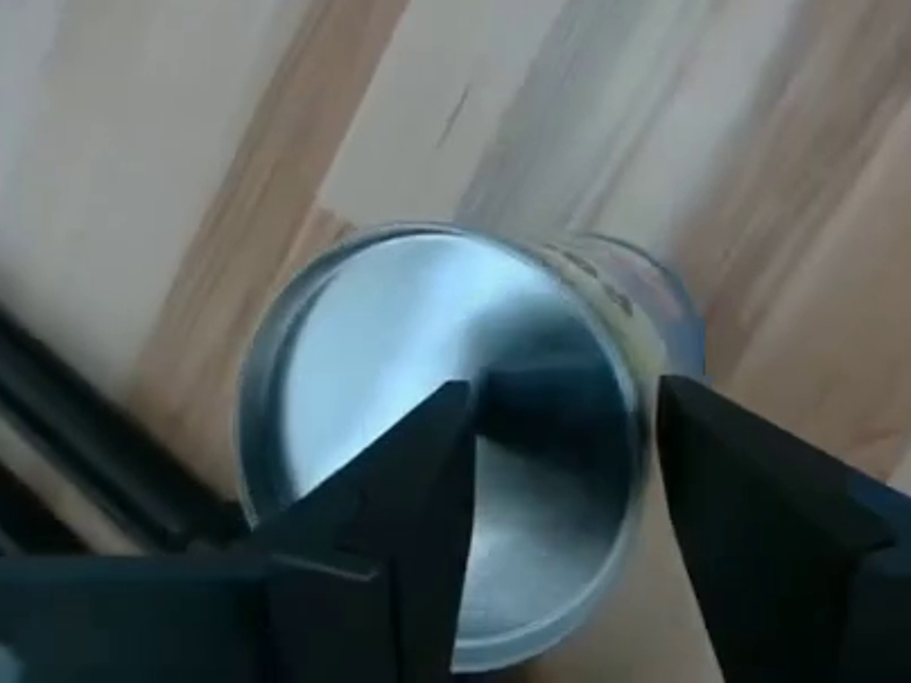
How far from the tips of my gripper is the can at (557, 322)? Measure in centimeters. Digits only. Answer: 1.4
